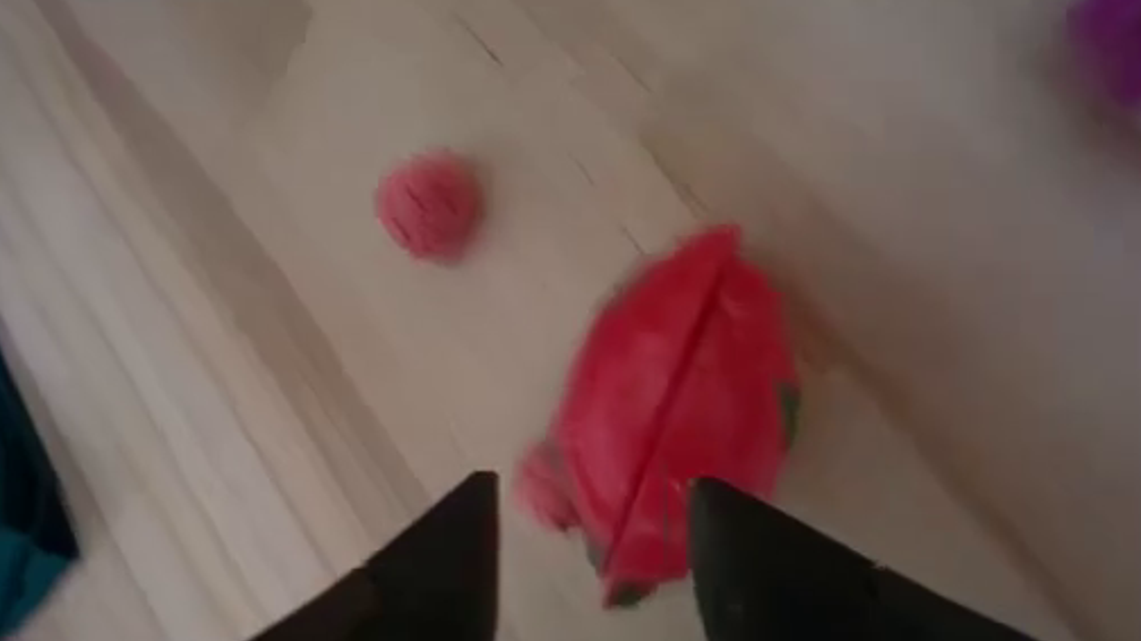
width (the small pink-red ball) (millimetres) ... 28
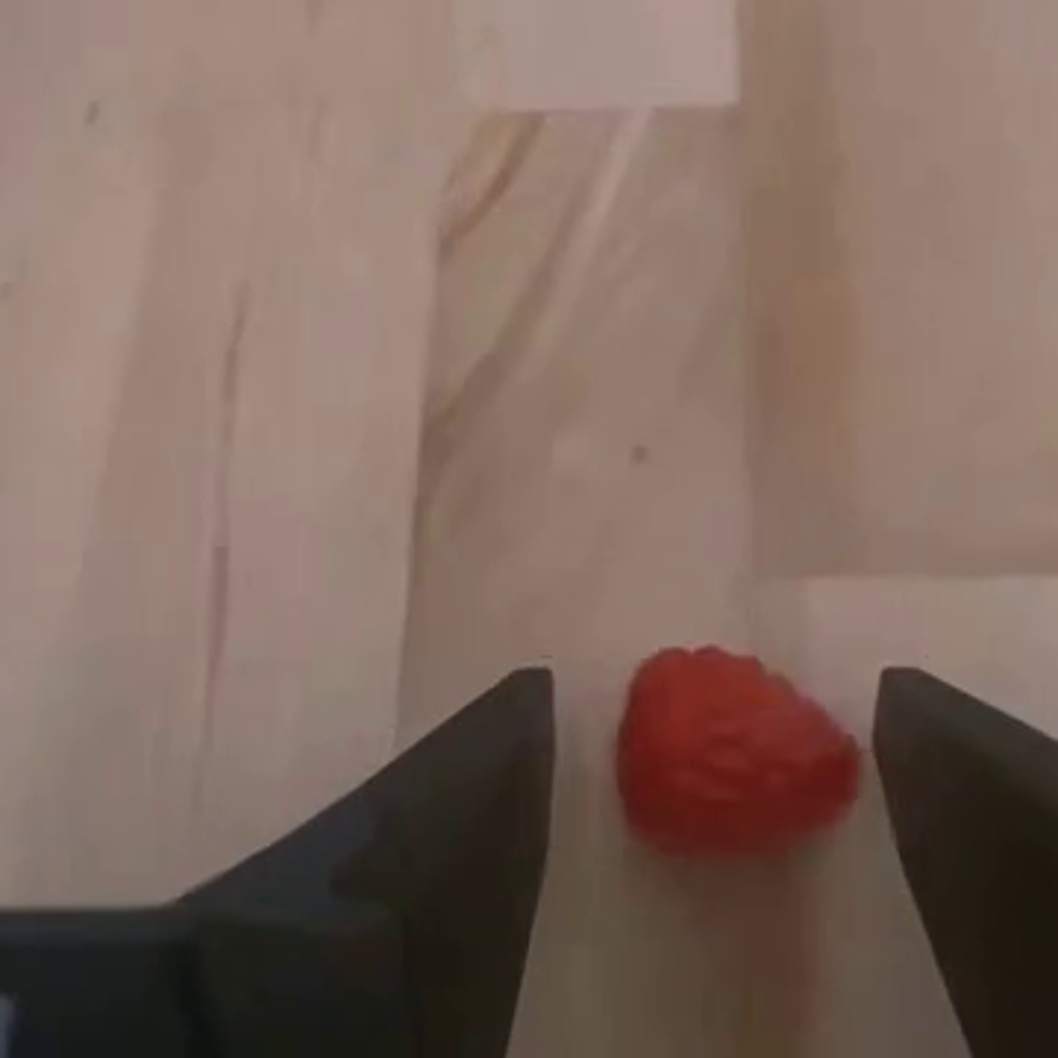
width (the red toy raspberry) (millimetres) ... 28
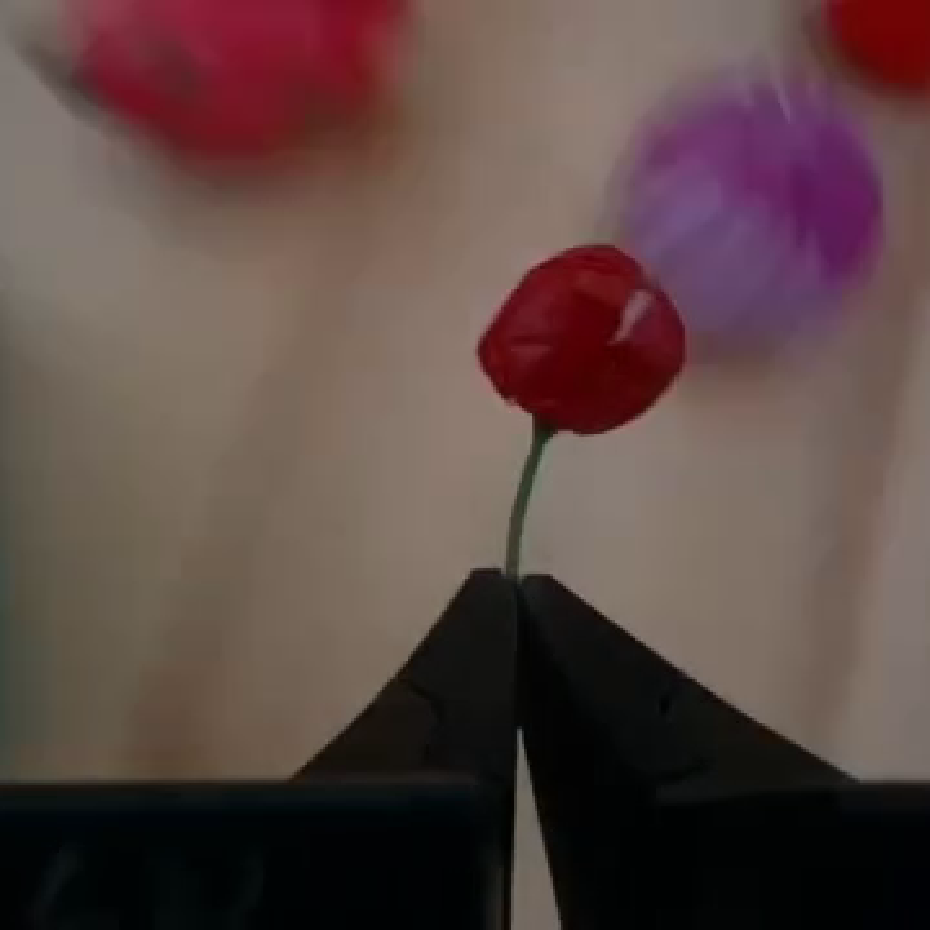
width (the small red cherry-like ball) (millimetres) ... 23
